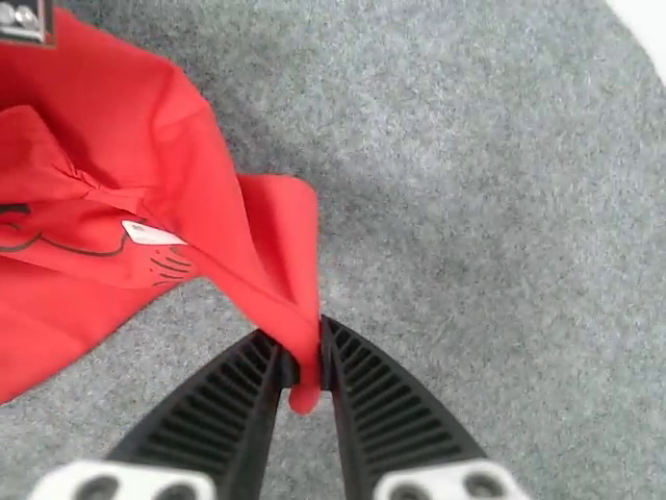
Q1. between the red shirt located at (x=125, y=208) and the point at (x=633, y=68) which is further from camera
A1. The point at (x=633, y=68), I'd say.

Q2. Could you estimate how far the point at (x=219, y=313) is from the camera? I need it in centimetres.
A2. It's roughly 26.4 centimetres from the lens.

